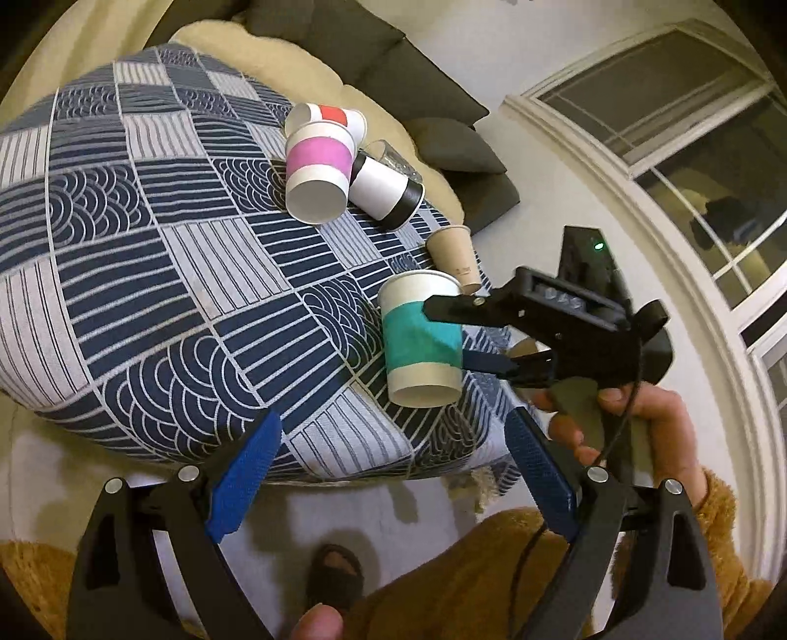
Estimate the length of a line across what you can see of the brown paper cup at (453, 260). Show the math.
Actual size ≈ 5.7 cm
Endpoints: (435, 265), (475, 256)
Apparent size = √((475 − 435)² + (265 − 256)²) = 41 px
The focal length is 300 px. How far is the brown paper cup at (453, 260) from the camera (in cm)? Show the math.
Distance from the camera = focal length × actual size / apparent size = 300 × 5.7 / 41 = 41.7 cm
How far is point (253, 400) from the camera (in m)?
0.144
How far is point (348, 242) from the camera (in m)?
0.296
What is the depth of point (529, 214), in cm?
96.7
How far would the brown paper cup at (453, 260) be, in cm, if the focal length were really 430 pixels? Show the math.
Distance from the camera = focal length × actual size / apparent size = 430 × 5.7 / 41 = 59.8 cm
